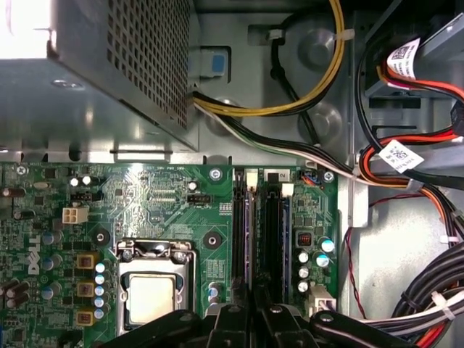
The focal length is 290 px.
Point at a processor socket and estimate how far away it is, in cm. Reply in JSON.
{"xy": [156, 272], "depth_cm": 18.3}
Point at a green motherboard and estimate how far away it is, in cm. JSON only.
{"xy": [67, 213], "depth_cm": 18.3}
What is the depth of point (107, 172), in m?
0.192
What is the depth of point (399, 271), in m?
0.194
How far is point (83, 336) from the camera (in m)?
0.189
